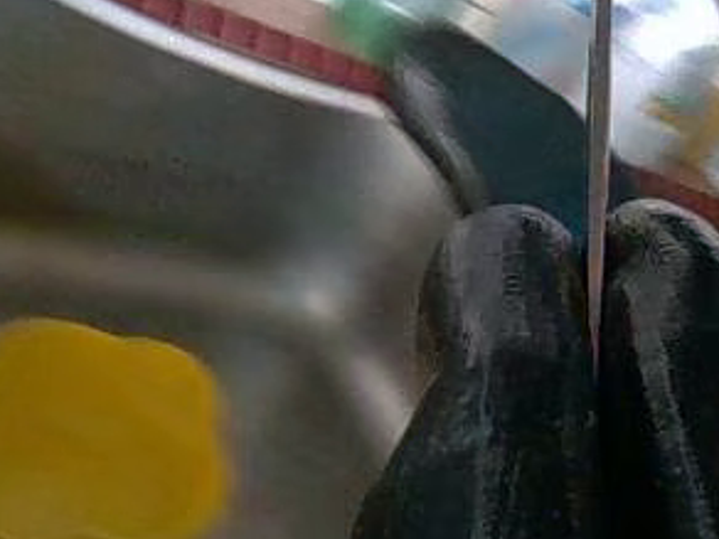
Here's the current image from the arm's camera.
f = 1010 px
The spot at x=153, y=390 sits 43.6 centimeters from the camera.
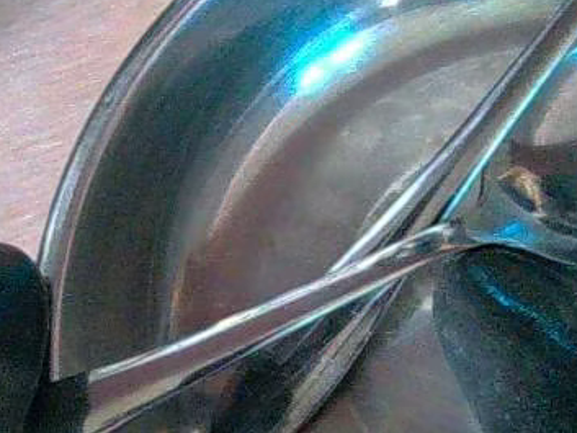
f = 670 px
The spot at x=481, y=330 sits 9.2 centimeters from the camera.
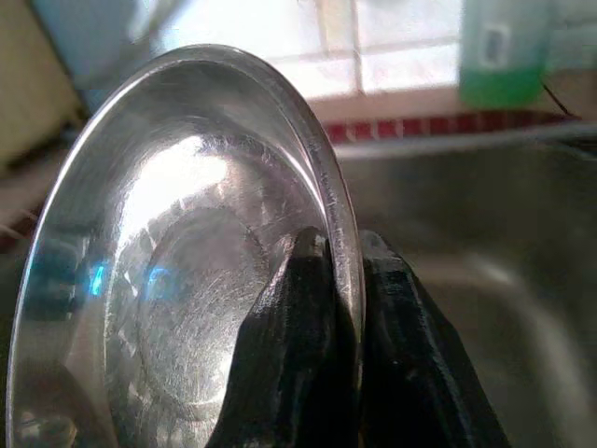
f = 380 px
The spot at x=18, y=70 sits 33.3 centimeters from the camera.
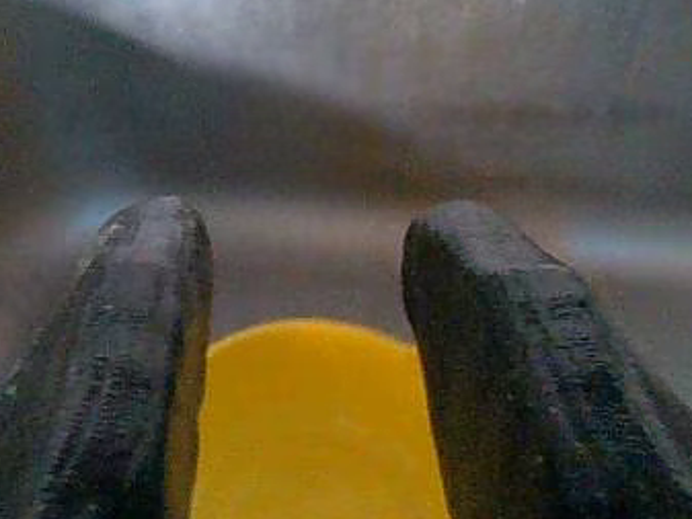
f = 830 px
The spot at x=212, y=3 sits 30.6 centimeters from the camera.
